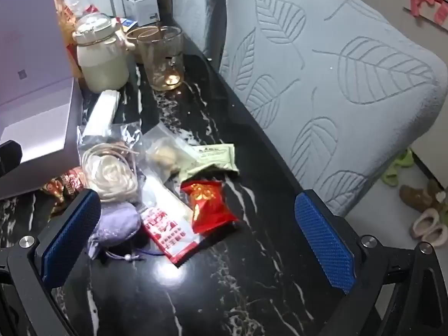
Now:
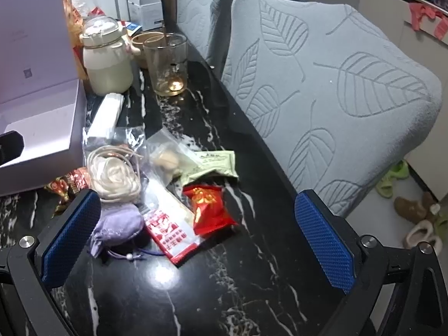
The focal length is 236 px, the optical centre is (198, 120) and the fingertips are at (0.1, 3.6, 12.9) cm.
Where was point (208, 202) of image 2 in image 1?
[206, 199]
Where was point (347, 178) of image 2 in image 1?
[351, 168]
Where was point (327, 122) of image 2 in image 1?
[330, 110]
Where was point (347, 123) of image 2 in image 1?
[350, 111]
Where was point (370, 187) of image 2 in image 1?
[376, 177]
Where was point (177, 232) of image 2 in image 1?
[176, 231]
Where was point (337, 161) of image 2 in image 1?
[341, 151]
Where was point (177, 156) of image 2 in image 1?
[174, 151]
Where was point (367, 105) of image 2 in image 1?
[370, 91]
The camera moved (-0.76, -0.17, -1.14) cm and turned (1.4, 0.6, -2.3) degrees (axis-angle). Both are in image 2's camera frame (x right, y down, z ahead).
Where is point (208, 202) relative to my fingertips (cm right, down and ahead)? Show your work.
Match in image 1: (206, 199)
Lens distortion: small
Without the rotation = (206, 199) rotated by (-1.4, -0.6, 2.3) degrees = (200, 206)
Parallax in x = 200 - 208 = -8 px, too small to triangulate
Depth ~ 24.2 cm
Right of the camera ~ 1.1 cm
Down from the camera ~ 8.8 cm
Offset = (right, down, depth) - fingertips = (1.1, 8.8, 24.2) - (0.1, 3.6, 12.9) = (1.0, 5.2, 11.3) cm
If I closed now, would that point be between the fingertips? no
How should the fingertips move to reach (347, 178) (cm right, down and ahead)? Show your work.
Match in image 1: (351, 168)
Lens distortion: too large to triangulate
Depth ~ 24.8 cm
Right of the camera ~ 18.7 cm
Down from the camera ~ 7.3 cm
Offset = (right, down, depth) - fingertips = (18.7, 7.3, 24.8) - (0.1, 3.6, 12.9) = (18.6, 3.7, 11.9) cm
If I closed now, would that point be between the fingertips? no
